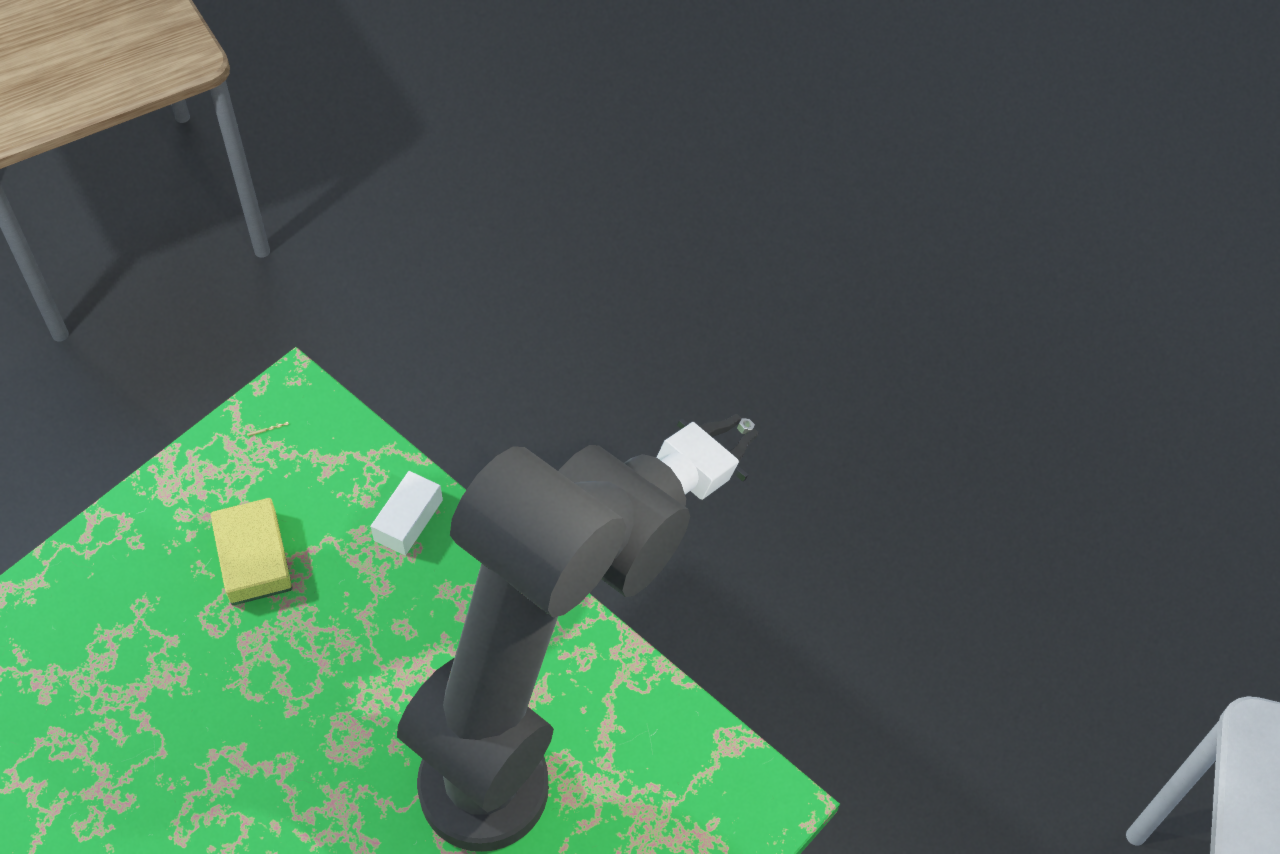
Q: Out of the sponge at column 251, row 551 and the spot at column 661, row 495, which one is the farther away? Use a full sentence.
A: Comparing the sponge at column 251, row 551 with the spot at column 661, row 495, the object at greater depth is the sponge at column 251, row 551.
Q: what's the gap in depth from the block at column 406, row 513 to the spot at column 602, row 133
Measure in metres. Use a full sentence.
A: From the camera, the spot at column 602, row 133 is more distant than the block at column 406, row 513 by 1.22 meters.
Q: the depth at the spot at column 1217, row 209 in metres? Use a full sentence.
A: The z-distance from the camera to the spot at column 1217, row 209 is 3.05 meters.
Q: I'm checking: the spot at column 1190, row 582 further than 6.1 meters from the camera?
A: no
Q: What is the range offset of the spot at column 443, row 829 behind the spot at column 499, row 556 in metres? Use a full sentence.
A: The front-to-back separation from the spot at column 499, row 556 back to the spot at column 443, row 829 is 0.29 meters.
